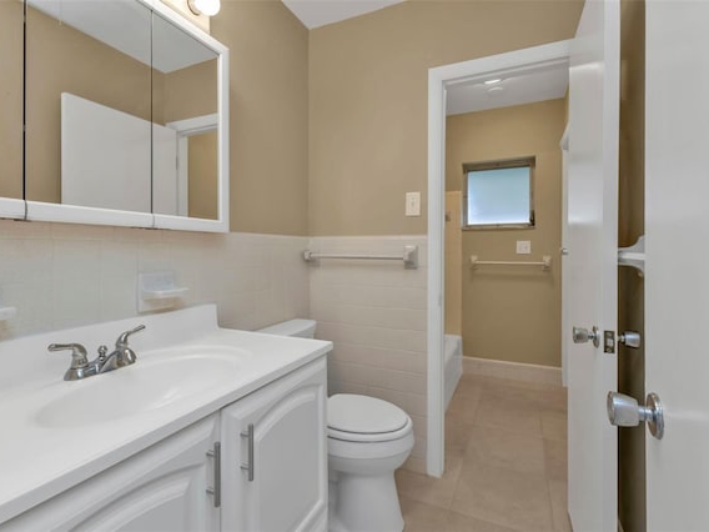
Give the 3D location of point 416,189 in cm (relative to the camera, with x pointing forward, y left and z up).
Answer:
(183, -33, 40)

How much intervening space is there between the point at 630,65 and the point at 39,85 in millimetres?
1814

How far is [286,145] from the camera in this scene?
193 cm

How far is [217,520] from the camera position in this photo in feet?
2.62

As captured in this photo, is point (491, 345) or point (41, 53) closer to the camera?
point (41, 53)

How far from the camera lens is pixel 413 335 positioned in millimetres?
1854

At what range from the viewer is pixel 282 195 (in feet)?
6.25

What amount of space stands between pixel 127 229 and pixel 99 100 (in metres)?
0.39

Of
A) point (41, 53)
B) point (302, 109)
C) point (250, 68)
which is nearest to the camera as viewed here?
point (41, 53)

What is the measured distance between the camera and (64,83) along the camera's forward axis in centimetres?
100

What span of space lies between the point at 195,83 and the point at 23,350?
1.06m

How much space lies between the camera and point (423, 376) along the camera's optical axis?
6.00 feet

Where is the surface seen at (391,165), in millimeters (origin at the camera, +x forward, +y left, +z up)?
(1901, -204, 546)

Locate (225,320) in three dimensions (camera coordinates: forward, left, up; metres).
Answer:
(1.54, 0.56, -0.24)

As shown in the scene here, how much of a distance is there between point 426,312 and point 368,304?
333mm

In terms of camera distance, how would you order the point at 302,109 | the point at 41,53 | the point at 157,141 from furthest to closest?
the point at 302,109 > the point at 157,141 > the point at 41,53

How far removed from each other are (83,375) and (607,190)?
1.48 meters

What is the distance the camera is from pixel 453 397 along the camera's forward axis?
2.79 meters

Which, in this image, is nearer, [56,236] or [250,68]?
[56,236]

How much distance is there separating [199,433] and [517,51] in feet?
6.40

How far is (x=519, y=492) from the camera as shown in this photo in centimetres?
167

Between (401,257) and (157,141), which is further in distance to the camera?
(401,257)

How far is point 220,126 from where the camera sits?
1.46 metres
